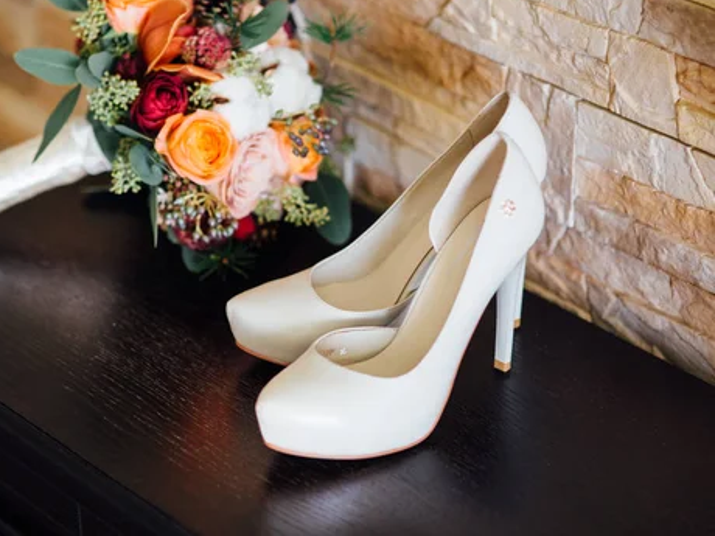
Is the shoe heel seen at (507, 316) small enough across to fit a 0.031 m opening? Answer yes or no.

yes

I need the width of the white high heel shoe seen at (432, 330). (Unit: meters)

0.07 m

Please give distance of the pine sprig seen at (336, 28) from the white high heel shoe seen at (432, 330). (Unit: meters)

0.29 m

